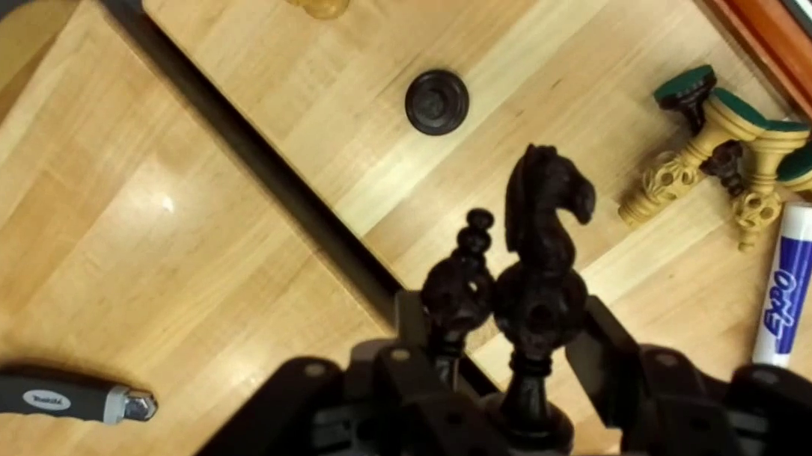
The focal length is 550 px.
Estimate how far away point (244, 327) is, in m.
0.400
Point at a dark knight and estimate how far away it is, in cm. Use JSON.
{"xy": [543, 303], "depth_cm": 14.1}
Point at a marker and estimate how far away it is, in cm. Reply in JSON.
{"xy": [791, 287], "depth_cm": 28.9}
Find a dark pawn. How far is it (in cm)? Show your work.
Pixel: (437, 102)
Edges: (437, 68), (437, 135)
Apparent span = 135 − 68 = 67 px
Physical span ≈ 3.7 cm
Distance from the camera = focal length × physical span ÷ apparent span = 550 × 3.7 ÷ 67 = 30.4 cm
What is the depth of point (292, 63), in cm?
33.3
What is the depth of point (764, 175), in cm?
27.7
